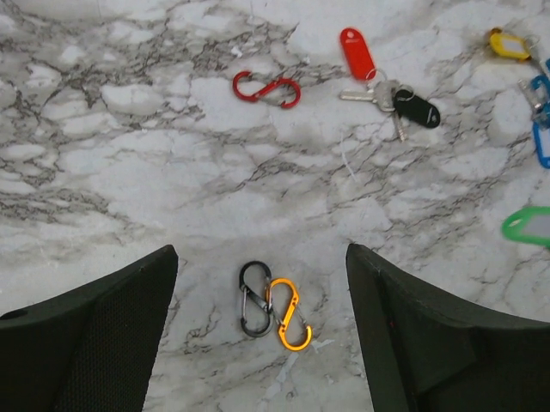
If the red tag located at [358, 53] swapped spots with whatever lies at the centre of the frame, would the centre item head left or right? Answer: right
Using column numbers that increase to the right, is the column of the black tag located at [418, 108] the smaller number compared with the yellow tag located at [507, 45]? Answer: yes
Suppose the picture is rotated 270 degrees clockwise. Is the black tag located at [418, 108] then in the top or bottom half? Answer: top
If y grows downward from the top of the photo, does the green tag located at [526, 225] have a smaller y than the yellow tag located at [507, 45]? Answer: no
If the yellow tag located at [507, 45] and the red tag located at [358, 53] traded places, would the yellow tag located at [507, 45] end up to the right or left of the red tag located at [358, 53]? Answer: left
